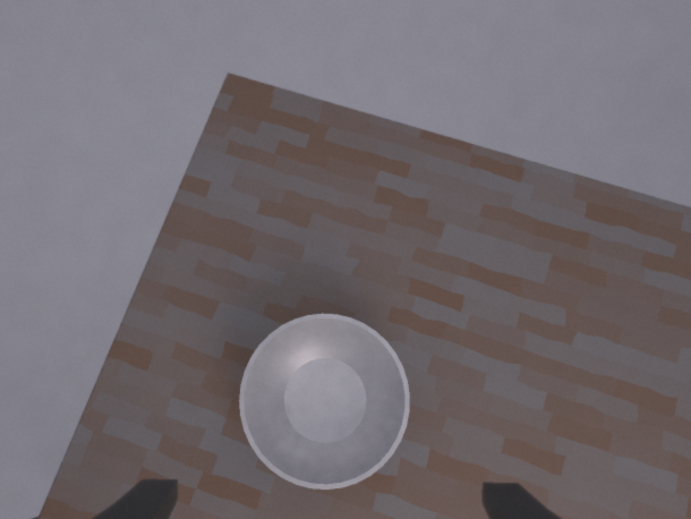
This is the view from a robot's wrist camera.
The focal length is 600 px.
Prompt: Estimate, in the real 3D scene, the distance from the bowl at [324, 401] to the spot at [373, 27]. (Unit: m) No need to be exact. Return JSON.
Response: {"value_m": 1.15}

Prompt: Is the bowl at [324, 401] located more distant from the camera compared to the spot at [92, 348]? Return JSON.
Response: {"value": false}

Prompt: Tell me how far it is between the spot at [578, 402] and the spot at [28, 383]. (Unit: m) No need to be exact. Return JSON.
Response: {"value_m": 1.08}

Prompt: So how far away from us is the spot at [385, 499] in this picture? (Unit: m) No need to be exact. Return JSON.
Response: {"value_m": 0.40}

